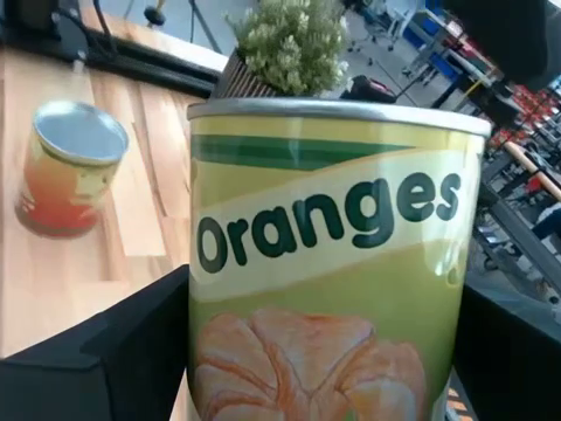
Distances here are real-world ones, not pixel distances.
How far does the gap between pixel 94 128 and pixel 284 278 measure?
0.288 meters

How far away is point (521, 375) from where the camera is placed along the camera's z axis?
70 millimetres

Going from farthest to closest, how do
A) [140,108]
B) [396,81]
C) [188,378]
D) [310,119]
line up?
[396,81] > [140,108] > [188,378] > [310,119]

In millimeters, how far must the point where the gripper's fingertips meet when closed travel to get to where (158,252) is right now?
301

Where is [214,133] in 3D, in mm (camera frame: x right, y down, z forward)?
(-13, -15, 72)

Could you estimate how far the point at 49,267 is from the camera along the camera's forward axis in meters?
0.310

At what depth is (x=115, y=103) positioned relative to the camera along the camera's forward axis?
0.496 metres

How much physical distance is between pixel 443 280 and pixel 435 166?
23 millimetres

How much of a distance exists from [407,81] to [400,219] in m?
5.215

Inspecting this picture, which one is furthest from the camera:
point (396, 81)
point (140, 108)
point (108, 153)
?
point (396, 81)

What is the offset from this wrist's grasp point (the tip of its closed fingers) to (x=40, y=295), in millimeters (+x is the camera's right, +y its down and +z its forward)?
(-197, 46, 182)

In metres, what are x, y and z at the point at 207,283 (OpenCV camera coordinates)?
(-0.015, 0.015, 0.077)

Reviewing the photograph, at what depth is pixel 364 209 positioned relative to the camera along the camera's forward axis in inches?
2.62

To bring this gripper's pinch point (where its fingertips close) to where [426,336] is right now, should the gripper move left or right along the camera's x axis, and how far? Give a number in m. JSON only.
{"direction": "right", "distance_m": 0.017}

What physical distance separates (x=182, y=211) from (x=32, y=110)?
19.3 centimetres

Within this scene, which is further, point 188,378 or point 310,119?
point 188,378

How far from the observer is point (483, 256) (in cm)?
281.0

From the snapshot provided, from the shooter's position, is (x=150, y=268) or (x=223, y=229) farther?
(x=150, y=268)

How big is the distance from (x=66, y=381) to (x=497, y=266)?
318.2 centimetres

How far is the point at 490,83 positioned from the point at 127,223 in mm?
2794

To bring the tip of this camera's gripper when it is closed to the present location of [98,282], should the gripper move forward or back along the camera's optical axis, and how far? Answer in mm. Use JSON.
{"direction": "forward", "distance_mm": 216}

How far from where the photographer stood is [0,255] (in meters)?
0.295

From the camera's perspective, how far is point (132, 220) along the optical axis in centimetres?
38.7

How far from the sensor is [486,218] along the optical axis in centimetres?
280.7

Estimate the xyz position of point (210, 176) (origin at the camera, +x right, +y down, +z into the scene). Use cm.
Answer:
(-1.4, -0.7, 7.4)

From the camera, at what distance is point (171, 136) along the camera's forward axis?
0.516 meters
